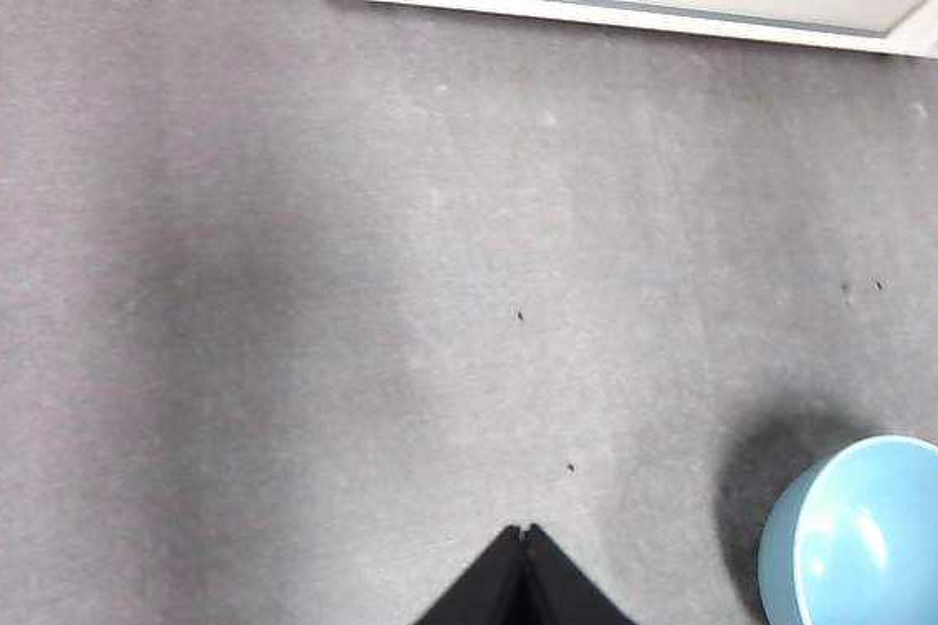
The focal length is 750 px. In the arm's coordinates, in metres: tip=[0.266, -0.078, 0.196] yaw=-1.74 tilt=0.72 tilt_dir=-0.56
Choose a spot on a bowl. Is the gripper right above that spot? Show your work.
Bowl: at (890, 571)
Where the gripper would land: (375, 610)
Gap right in the picture ≈ 0.248 m
Gap up in the picture ≈ 0.019 m
Picture right, in the arm's axes = (cos(yaw), sin(yaw)) = (cos(-1.74), sin(-1.74)) = (-0.168, -0.986)
Picture up, in the arm's axes = (-sin(yaw), cos(yaw)) = (0.986, -0.168)
Move = gap right * picture right + gap up * picture up = 0.248 * (-0.168, -0.986) + 0.019 * (0.986, -0.168) = (-0.023, -0.248) m
Target = tip + move = (0.266, -0.078) + (-0.023, -0.248) = (0.243, -0.326) m
Length of the move = sqrt((-0.023)^2 + (-0.248)^2) = 0.249 m
Lined up (within 0.02 m)? 0.249 >= 0.02, so no
